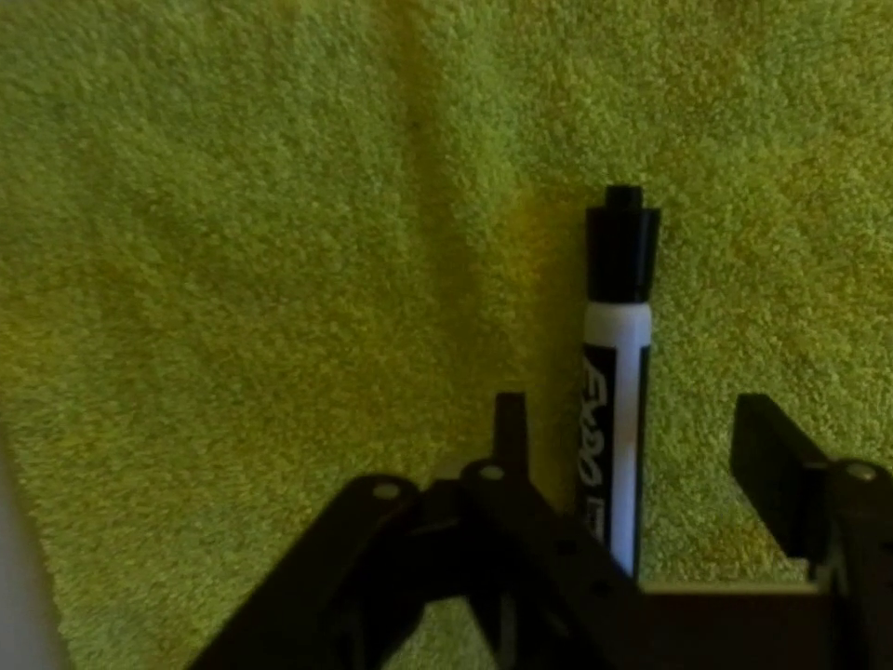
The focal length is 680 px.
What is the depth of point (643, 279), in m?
0.168
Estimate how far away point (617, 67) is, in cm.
17.0
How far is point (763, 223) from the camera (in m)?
0.176
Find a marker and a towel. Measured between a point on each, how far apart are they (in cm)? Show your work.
Marker: pixel (619, 327), depth ≈ 16.9 cm
Towel: pixel (235, 280), depth ≈ 18.1 cm
Gap across the image ≈ 10.1 cm
Depth gap = 18.1 − 16.9 = 1.2 cm
Straight-line distance = √(gap across the image² + depth gap²) = √(10.1² + 1.2²) = 10.2 cm
